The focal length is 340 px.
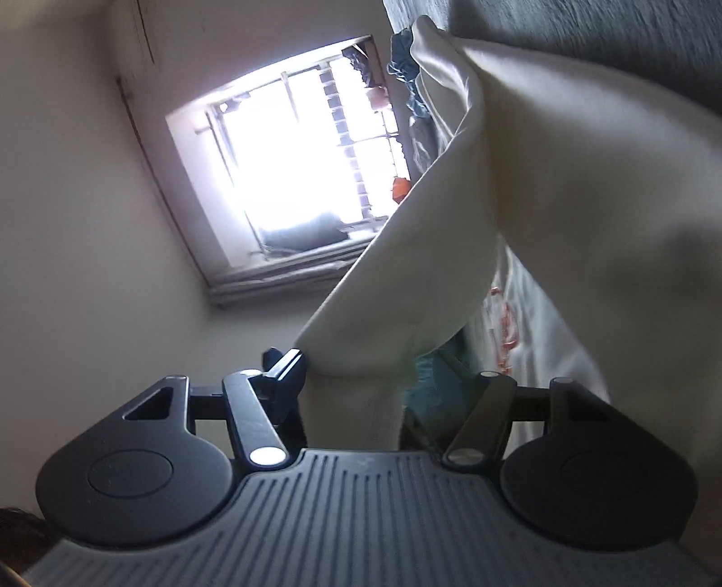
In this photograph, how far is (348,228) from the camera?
2.894 m

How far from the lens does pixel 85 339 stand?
60.40 inches

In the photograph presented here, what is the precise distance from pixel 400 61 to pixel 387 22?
1.663 metres

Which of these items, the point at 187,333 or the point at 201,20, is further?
the point at 187,333

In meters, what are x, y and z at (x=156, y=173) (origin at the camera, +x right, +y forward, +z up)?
(-1.812, 2.382, 0.939)

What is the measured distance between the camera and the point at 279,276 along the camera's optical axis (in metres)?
2.736

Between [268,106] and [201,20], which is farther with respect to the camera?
[268,106]

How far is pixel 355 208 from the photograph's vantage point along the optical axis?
10.490ft

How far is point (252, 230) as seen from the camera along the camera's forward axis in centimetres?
313.9

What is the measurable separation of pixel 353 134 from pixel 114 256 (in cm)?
224.3

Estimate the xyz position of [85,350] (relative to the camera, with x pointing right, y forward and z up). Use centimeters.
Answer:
(-174.8, 152.0, -42.6)

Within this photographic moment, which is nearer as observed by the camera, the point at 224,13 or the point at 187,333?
the point at 224,13

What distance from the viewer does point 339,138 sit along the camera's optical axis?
2881 mm

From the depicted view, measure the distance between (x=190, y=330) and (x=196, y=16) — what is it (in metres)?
2.579

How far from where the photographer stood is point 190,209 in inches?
101.65

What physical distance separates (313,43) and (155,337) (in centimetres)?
239.4

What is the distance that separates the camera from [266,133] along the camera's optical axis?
2.766m
